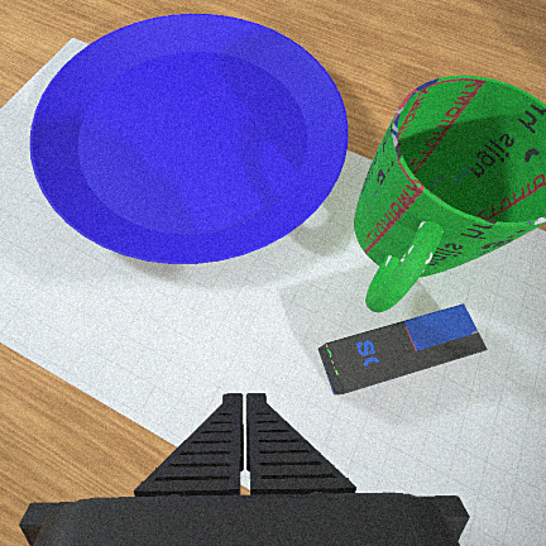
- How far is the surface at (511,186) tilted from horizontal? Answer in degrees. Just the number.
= 86
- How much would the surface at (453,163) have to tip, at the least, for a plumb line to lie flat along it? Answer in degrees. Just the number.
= 6
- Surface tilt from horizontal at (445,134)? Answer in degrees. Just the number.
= 86
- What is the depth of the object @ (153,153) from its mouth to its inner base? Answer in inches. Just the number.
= 0.5
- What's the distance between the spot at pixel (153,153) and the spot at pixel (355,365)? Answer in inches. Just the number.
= 7.3
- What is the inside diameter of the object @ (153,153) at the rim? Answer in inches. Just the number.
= 8.1
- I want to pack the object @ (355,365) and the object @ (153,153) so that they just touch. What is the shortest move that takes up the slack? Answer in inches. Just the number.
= 2.5
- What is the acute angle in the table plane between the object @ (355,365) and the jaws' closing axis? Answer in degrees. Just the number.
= 15
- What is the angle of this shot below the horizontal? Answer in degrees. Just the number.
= 69
